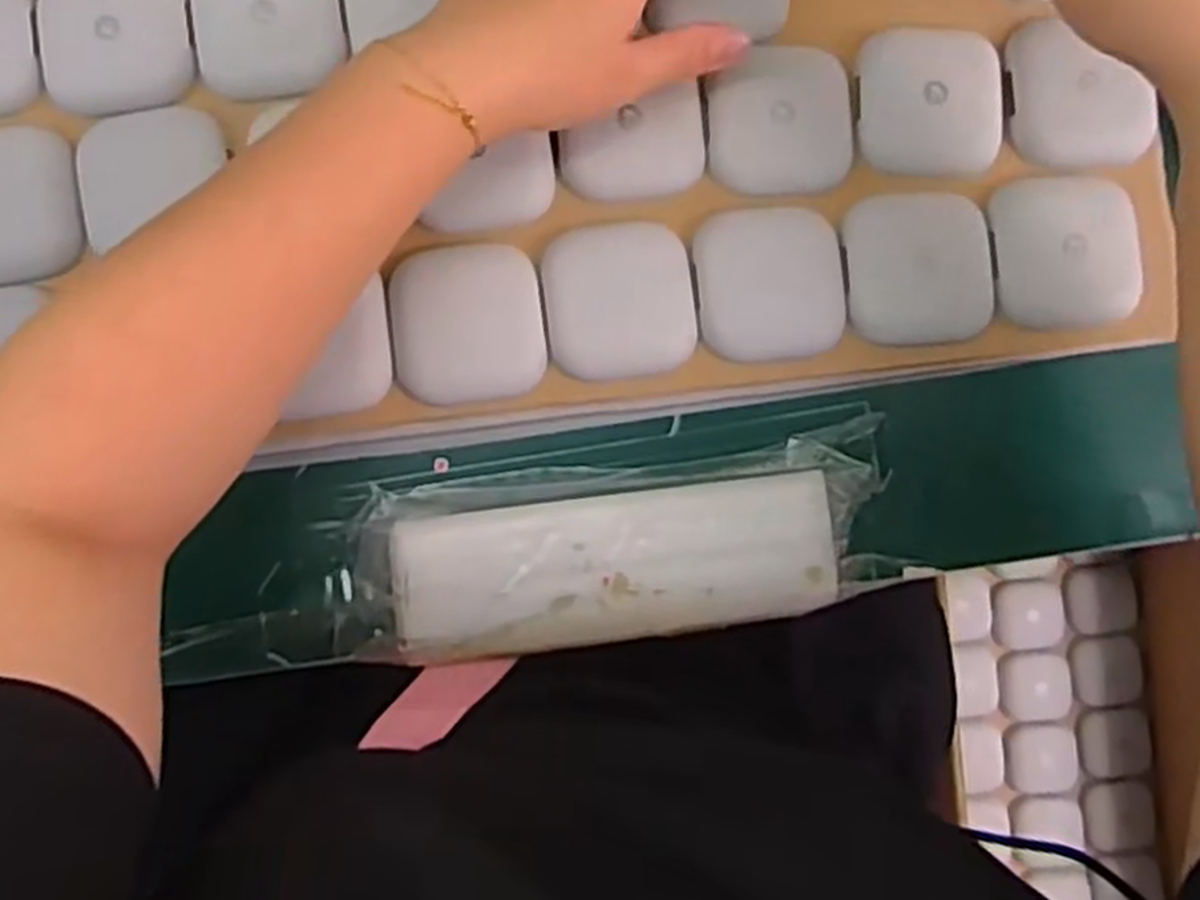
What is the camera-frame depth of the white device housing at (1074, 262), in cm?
43.3
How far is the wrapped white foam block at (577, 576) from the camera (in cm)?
43.9
